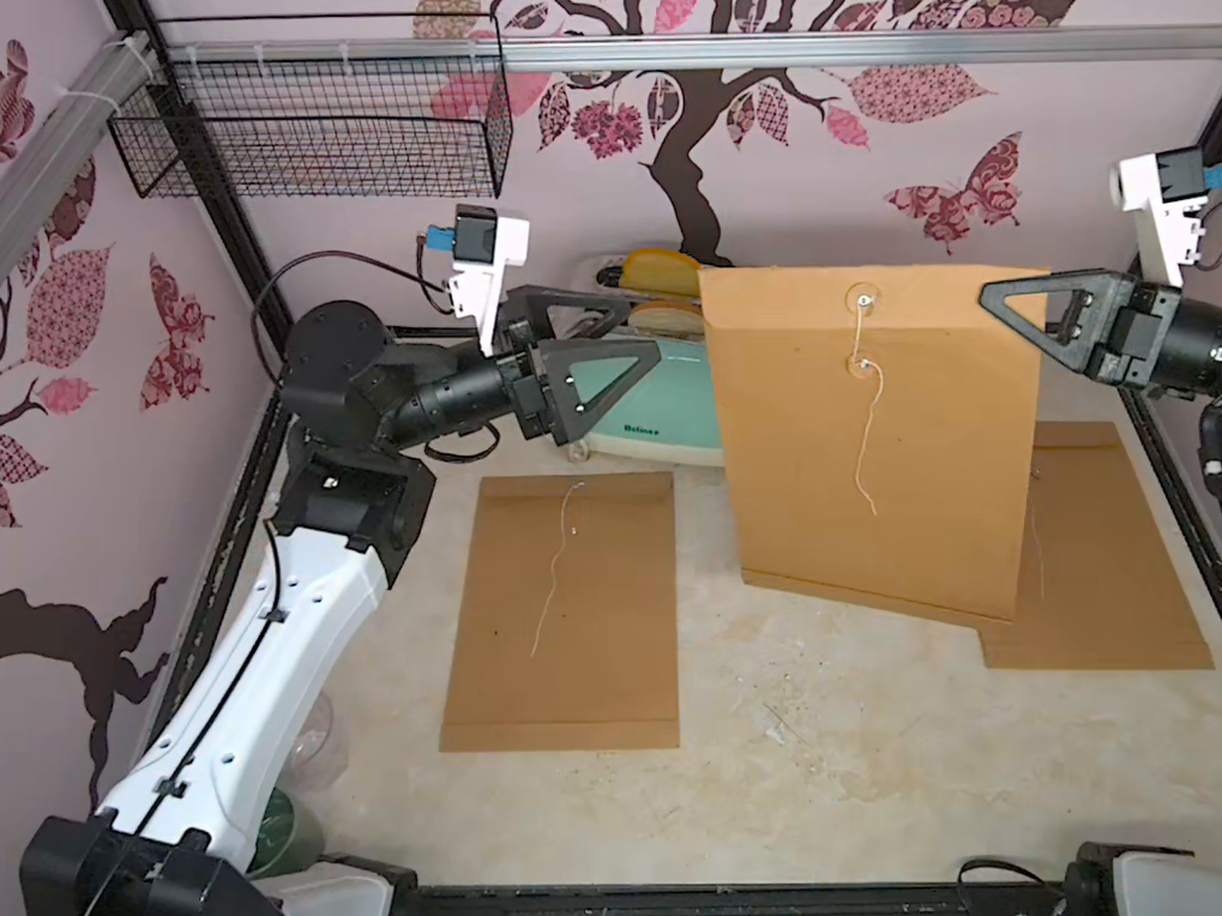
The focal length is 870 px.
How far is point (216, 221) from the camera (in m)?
1.07
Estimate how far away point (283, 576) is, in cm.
49.9
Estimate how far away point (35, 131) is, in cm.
77.4
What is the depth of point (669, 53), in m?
0.92
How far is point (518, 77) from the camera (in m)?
0.98
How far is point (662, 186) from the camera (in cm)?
111.2
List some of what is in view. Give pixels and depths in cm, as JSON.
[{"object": "black wire basket", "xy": [415, 102], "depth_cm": 95.1}]
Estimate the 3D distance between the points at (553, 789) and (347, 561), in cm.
44.5
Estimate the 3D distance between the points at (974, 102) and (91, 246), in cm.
95.8
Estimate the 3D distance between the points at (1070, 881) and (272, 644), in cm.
62.9
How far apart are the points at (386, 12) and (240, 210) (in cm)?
34.3
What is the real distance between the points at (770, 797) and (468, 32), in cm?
85.2
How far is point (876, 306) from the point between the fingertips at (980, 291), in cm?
6.8
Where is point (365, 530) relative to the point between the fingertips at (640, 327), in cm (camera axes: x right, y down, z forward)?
-16.4, 13.0, -8.6
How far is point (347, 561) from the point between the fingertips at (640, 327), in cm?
24.6
